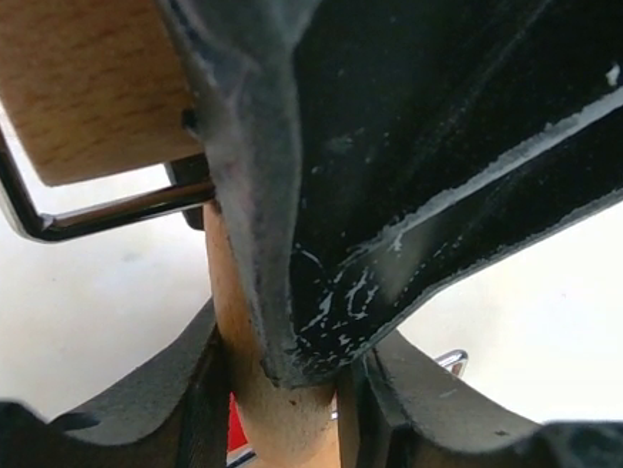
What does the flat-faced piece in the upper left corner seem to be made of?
It seems to be made of wood.
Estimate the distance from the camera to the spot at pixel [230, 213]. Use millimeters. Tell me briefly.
Somewhere near 69 mm.
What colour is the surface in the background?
The background surface is white.
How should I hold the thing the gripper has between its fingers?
Firmly, by its rounded wooden part
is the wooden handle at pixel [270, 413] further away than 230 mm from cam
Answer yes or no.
no
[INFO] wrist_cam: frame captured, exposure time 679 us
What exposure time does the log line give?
679 us
